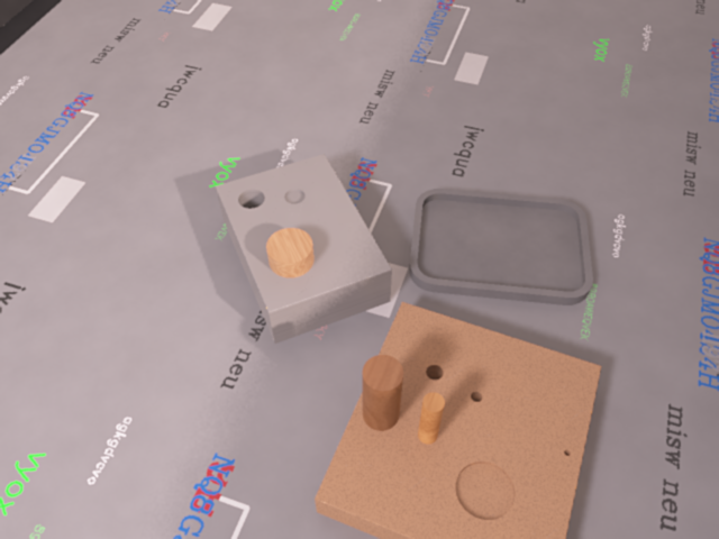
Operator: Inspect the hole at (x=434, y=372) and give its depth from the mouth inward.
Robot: 0.022 m.
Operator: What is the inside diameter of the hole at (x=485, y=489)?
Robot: 0.044 m.
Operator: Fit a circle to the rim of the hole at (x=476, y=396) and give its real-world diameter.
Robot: 0.010 m.
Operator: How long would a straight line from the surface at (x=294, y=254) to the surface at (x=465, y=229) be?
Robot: 0.199 m.
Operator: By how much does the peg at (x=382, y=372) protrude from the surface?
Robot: 0.067 m.
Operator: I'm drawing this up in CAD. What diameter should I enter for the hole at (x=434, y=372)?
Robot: 0.015 m.
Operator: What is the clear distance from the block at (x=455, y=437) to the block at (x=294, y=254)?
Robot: 0.023 m.
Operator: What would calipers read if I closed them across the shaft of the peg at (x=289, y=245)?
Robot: 0.041 m.
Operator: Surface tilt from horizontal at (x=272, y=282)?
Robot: 0 degrees.
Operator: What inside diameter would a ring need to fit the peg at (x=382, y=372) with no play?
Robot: 0.030 m.
